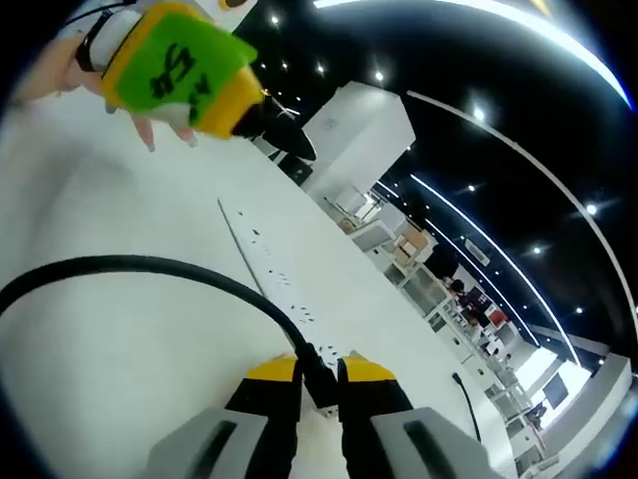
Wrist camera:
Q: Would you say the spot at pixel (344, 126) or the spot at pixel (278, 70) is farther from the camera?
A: The spot at pixel (278, 70).
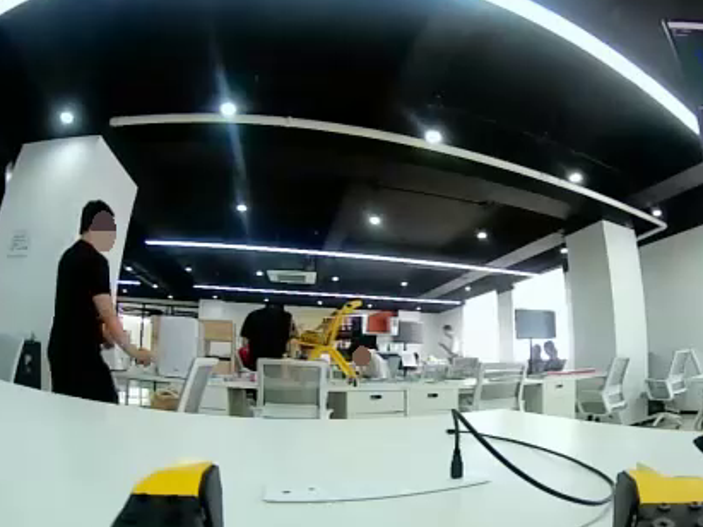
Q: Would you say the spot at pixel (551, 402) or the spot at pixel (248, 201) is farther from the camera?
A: The spot at pixel (248, 201).
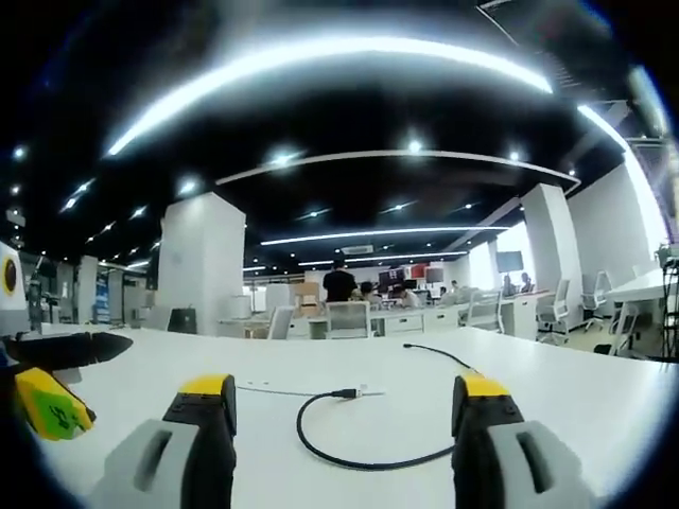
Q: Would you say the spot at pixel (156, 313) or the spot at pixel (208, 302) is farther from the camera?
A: The spot at pixel (208, 302).
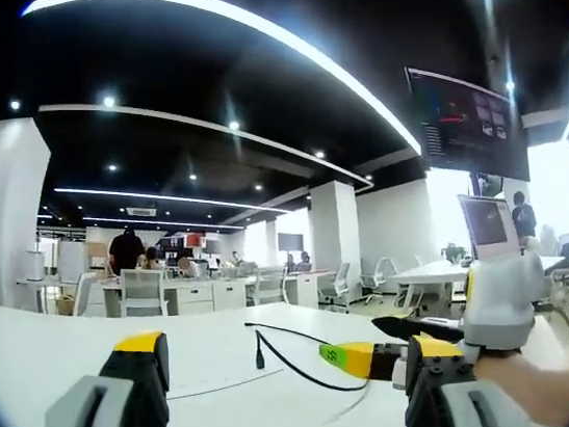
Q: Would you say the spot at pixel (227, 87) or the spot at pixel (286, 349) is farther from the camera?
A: The spot at pixel (227, 87).
